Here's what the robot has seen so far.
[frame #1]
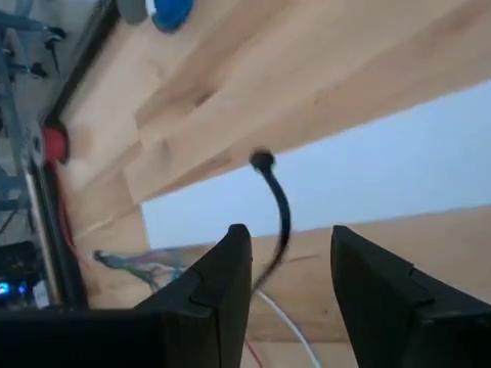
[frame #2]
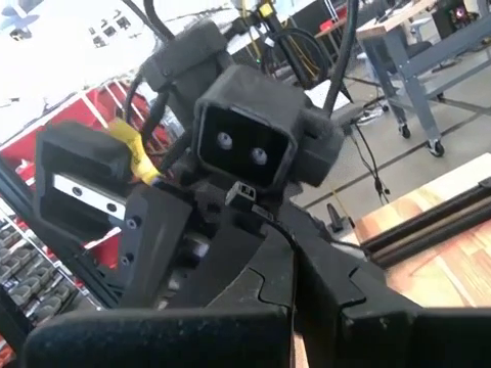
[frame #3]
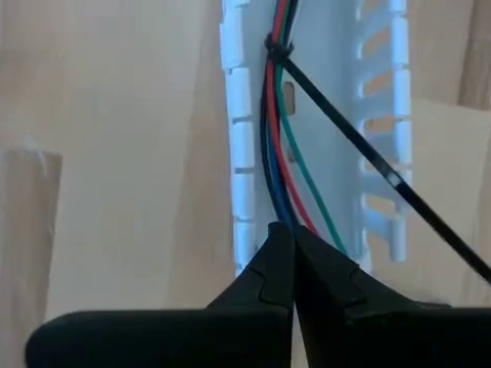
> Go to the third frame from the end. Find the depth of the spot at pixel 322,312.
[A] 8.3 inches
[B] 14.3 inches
A
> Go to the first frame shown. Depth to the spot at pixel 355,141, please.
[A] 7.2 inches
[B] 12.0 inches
A
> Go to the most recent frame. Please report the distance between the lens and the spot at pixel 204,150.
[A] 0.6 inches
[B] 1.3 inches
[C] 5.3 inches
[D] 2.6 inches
C
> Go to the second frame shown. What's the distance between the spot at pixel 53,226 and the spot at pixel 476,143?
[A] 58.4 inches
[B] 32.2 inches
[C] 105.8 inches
C
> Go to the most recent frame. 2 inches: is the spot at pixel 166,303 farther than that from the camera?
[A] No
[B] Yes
B
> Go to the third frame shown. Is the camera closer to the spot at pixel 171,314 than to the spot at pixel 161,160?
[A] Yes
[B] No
A
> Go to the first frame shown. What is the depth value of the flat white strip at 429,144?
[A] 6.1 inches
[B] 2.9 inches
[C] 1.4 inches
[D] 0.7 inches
A
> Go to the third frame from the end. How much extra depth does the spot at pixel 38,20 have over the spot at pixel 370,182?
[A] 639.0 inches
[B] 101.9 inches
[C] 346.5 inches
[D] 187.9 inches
B
